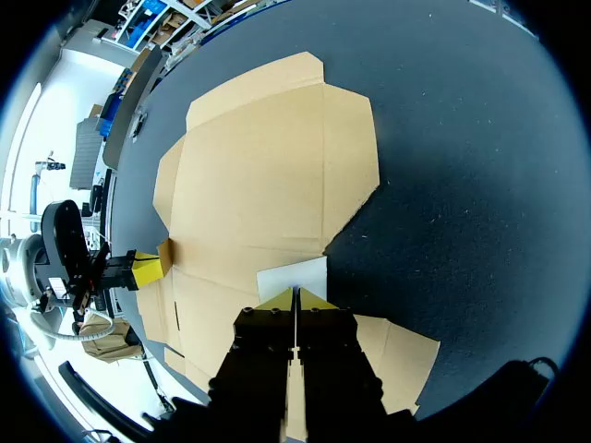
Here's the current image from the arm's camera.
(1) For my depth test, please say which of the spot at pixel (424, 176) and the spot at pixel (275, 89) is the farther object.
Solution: The spot at pixel (275, 89).
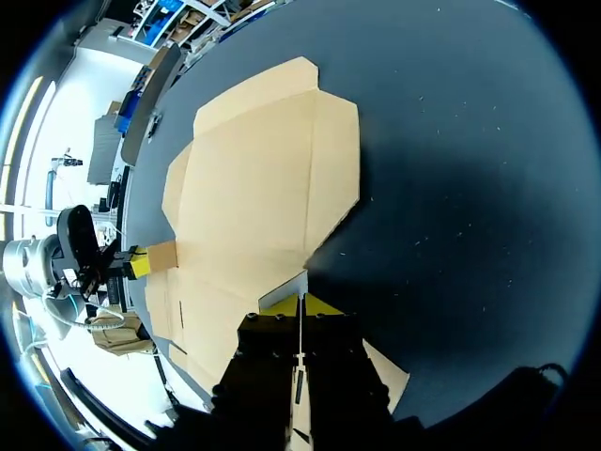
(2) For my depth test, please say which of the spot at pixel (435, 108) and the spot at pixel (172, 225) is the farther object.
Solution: The spot at pixel (172, 225).
